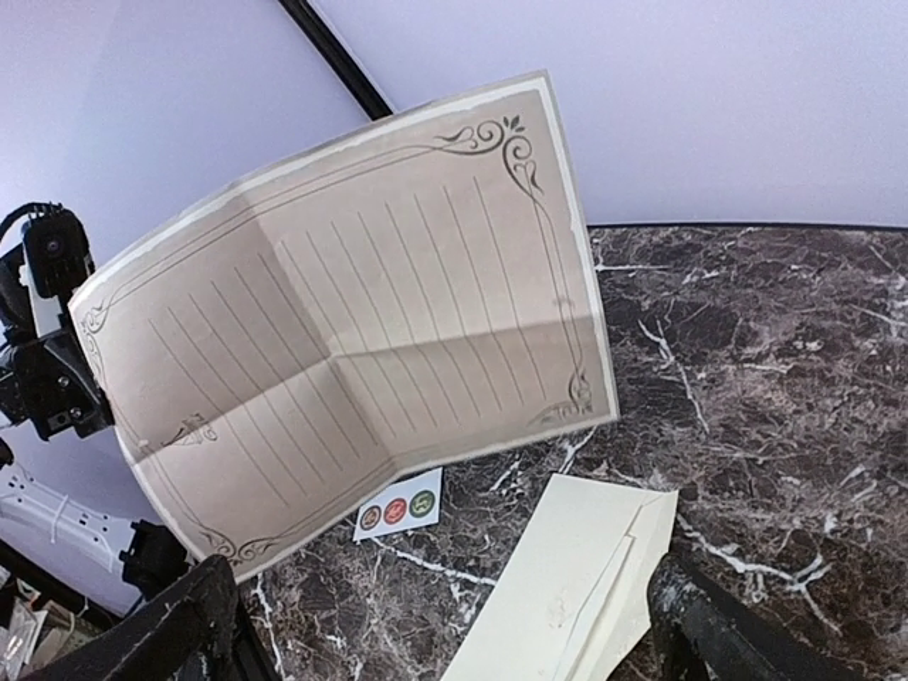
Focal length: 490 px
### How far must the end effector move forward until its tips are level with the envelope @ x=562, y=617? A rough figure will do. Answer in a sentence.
The axial distance from the jaws to the envelope @ x=562, y=617 is 13 cm.

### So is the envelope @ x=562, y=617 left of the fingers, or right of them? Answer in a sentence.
Aligning the TCP with the envelope @ x=562, y=617 requires a shift to the right.

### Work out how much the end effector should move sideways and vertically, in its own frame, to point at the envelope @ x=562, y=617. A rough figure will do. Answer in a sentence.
To line the gripper up with the envelope @ x=562, y=617 in its own frame, it should move 9 cm right and 23 cm down.

